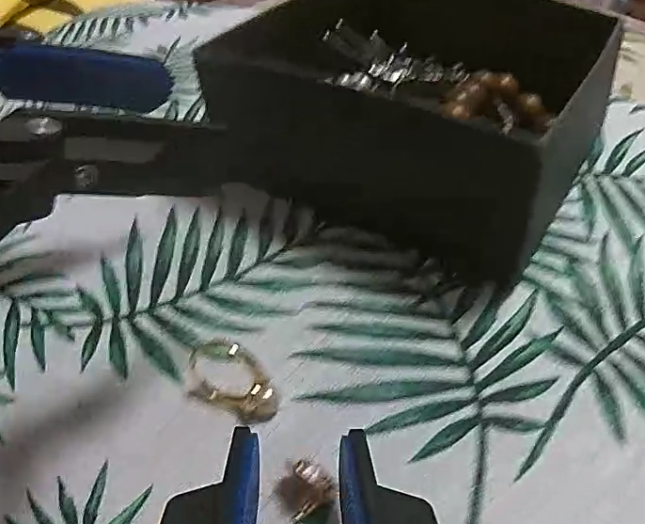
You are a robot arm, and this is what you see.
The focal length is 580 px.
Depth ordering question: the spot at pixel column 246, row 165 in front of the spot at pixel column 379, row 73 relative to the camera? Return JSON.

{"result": true}

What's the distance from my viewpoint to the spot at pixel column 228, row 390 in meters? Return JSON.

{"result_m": 0.158}

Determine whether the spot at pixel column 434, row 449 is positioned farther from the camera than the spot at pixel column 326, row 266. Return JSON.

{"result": false}

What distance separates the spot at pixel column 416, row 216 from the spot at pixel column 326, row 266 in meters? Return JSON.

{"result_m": 0.034}

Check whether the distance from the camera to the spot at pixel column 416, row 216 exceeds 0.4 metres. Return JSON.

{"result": false}

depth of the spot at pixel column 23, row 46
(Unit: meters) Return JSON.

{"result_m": 0.145}

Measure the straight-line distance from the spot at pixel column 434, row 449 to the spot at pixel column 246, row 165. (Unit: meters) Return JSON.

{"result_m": 0.128}

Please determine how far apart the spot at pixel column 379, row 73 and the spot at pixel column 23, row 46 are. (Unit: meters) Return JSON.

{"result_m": 0.173}

